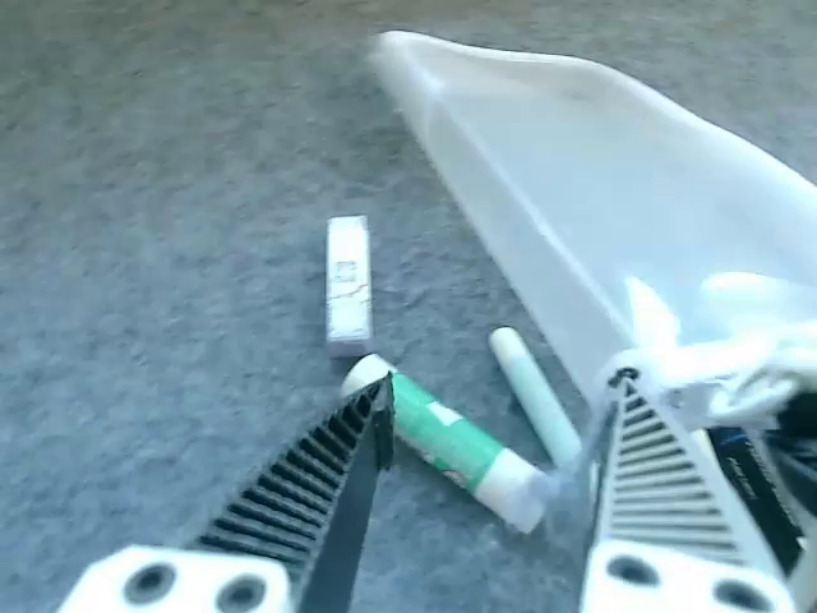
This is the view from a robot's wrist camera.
Operator: Measure longest side of the pale slim stick at 536,397.
A) 2.3 in
B) 3.5 in
C) 1.5 in
Robot: A)
Operator: Tell me how wide the pale slim stick at 536,397 is.
A) 1.8 in
B) 3.3 in
C) 0.5 in
D) 0.9 in
Robot: C)
Operator: Planning a pinch grasp on the small white box: how wide is it?
A) 1.4 in
B) 0.7 in
Robot: B)
Operator: Depth to the small white box, please.
A) 6.6 in
B) 20.2 in
C) 9.6 in
D) 13.9 in
Robot: C)
Operator: At what distance from the camera does the green glue stick at 447,441 appear?
A) 14.6 in
B) 8.1 in
C) 2.4 in
D) 4.4 in
Robot: B)
Operator: Give the 3D distance separating the small white box at 347,282 and the green glue stick at 447,441.
A) 3.1 in
B) 2.0 in
C) 1.3 in
D) 4.9 in
Robot: A)
